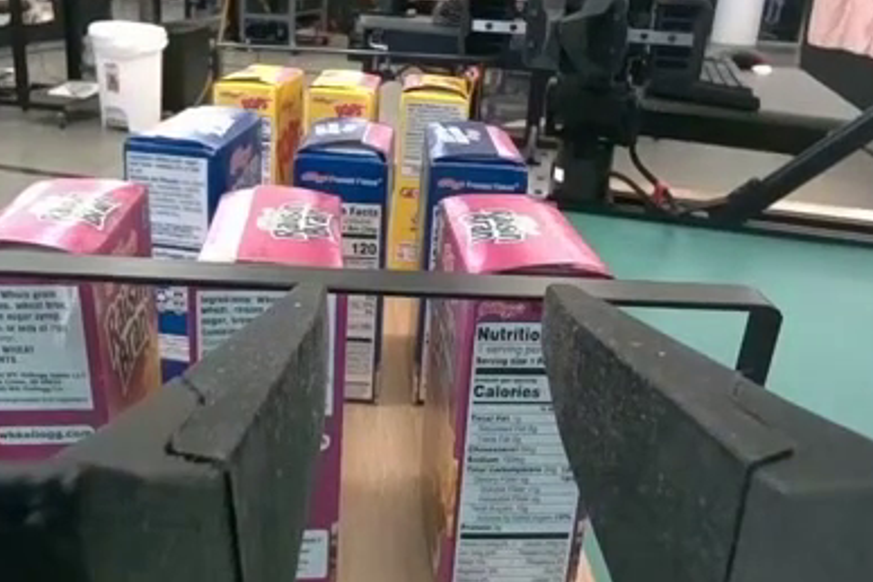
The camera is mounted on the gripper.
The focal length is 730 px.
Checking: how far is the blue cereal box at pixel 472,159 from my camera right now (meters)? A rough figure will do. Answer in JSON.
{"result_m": 0.32}
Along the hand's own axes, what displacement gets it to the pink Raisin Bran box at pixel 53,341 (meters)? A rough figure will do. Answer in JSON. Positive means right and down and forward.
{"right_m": -0.10, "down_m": 0.05, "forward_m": 0.07}
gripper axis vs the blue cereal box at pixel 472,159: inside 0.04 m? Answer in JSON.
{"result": false}
